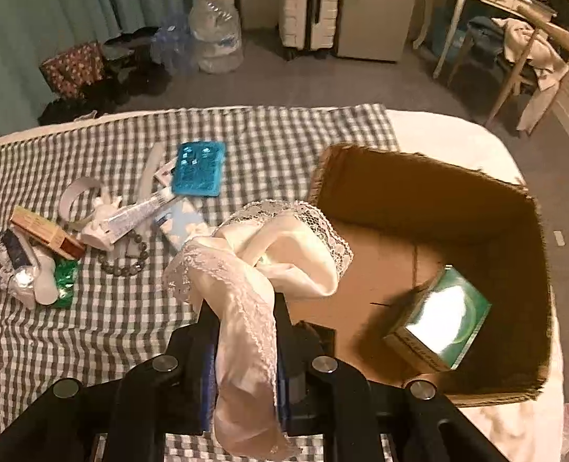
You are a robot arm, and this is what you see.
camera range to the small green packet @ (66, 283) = 358 mm.
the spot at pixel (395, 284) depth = 392 mm.
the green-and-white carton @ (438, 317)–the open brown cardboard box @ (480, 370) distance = 131 mm.
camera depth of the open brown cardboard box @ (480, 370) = 330 mm.
